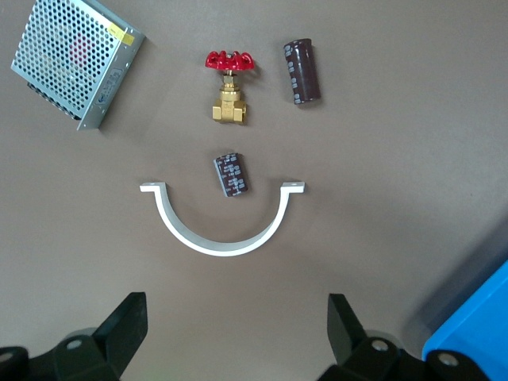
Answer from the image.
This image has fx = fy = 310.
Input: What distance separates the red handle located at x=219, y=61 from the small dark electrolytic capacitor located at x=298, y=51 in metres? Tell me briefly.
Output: About 0.081 metres apart.
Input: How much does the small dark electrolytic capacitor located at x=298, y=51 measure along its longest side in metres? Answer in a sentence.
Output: My estimate is 0.061 metres.
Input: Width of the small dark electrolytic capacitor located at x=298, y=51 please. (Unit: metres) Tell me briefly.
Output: About 0.026 metres across.
